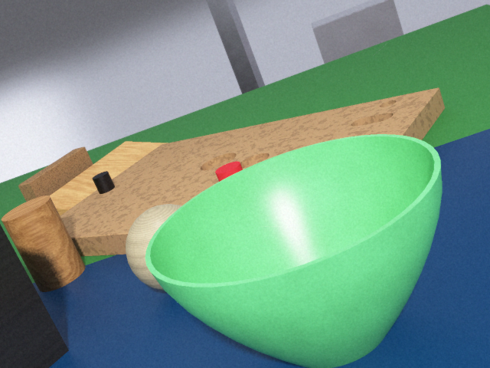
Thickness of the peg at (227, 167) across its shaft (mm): 14
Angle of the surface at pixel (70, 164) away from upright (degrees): 0
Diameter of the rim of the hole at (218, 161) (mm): 24
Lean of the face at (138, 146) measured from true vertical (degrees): 76
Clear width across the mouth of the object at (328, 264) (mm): 86
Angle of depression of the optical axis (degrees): 18
